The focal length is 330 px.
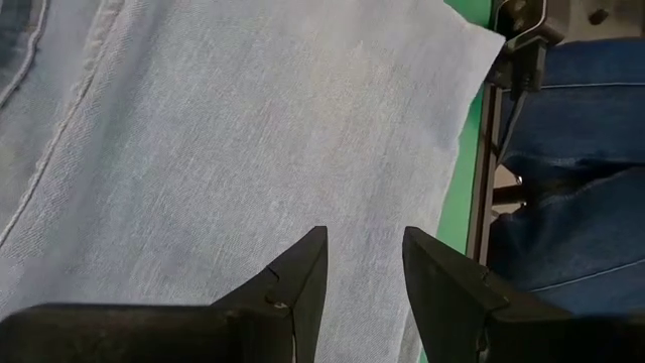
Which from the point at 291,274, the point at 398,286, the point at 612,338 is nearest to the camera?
the point at 612,338

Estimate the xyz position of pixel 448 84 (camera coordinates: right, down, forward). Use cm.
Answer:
(9.4, -7.6, 24.7)

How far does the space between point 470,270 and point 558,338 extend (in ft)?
0.106

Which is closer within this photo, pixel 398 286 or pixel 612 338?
pixel 612 338

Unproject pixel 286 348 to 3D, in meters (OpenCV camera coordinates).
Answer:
(-0.007, 0.028, 0.055)

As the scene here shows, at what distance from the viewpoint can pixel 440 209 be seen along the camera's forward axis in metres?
0.238

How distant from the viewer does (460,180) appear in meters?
0.250

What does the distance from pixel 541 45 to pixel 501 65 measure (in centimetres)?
3.3

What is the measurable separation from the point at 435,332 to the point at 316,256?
3.4 centimetres

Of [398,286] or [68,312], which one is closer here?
[68,312]

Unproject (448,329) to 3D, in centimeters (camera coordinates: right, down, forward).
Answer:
(2.7, 3.2, 7.1)

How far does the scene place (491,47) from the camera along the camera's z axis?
9.99 inches

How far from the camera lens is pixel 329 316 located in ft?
0.632

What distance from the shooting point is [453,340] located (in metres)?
0.069

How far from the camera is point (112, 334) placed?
0.036 metres

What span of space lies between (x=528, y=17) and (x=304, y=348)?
281 millimetres

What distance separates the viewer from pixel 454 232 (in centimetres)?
24.3

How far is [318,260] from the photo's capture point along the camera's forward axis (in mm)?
82

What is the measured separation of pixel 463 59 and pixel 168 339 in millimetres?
272

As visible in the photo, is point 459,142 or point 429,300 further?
point 459,142

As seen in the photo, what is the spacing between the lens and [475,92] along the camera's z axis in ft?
0.833

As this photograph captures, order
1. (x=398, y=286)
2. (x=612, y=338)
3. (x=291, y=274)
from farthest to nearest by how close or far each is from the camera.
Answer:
(x=398, y=286), (x=291, y=274), (x=612, y=338)

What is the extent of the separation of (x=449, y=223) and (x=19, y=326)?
0.243m
